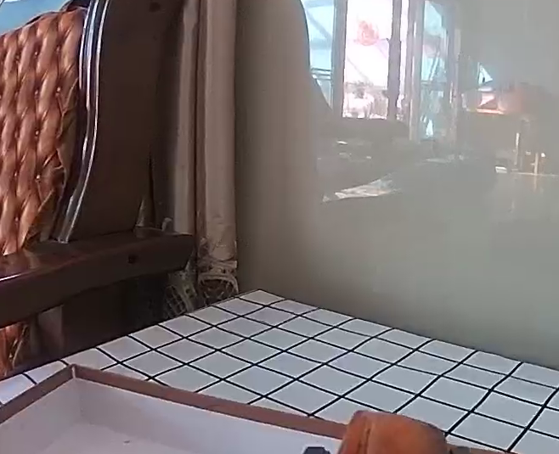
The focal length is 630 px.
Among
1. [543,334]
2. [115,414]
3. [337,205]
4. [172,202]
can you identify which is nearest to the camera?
[115,414]

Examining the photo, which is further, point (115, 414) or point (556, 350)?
point (556, 350)

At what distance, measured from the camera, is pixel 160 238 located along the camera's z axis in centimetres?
73.3

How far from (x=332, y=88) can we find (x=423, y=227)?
0.19 meters

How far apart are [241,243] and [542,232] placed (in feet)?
1.31

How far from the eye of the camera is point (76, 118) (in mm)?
715

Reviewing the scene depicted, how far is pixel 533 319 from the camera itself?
57.5cm

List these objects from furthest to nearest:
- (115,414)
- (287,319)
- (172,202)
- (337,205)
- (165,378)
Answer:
1. (172,202)
2. (337,205)
3. (287,319)
4. (165,378)
5. (115,414)

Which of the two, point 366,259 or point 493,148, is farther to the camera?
point 366,259

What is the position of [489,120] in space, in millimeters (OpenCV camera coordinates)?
(200, -108, 587)

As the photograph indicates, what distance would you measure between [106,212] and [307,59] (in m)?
0.29

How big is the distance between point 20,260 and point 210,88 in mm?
300

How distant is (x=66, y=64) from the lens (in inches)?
28.62

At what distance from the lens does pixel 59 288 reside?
0.62m

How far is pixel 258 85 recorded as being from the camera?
77.9cm

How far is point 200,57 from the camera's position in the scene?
2.497 feet

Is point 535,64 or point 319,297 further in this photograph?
point 319,297

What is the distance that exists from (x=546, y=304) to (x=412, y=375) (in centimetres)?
15.7

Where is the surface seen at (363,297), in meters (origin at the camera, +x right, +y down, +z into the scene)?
(0.094, 0.079, 0.709)

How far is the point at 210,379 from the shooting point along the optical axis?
524 millimetres

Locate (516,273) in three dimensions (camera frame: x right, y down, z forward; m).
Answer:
(0.228, 0.043, 0.584)

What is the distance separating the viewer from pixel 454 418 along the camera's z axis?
451mm

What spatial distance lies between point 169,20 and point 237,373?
449 mm
